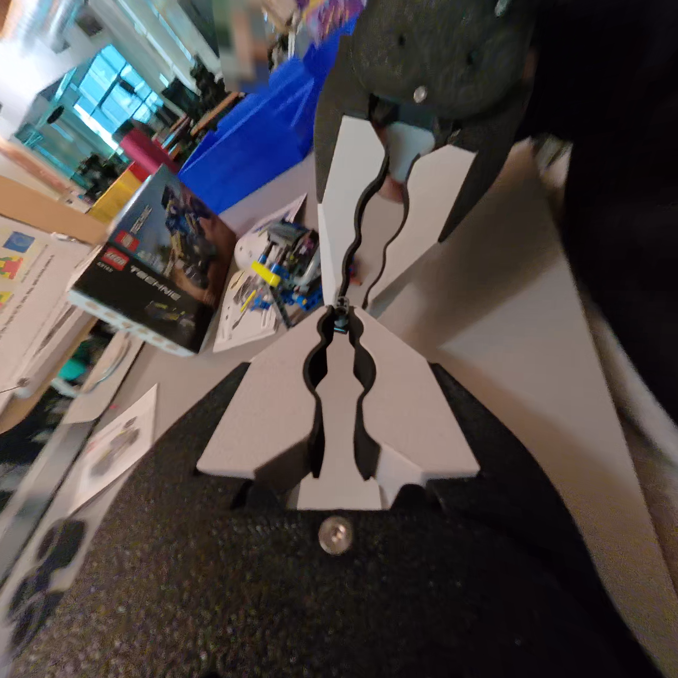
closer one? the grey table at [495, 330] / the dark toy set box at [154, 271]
The grey table.
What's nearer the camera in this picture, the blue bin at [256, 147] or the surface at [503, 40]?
The surface at [503, 40].
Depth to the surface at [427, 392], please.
0.085 metres.
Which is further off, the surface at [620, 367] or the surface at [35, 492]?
The surface at [35, 492].
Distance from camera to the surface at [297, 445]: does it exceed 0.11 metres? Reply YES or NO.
NO.
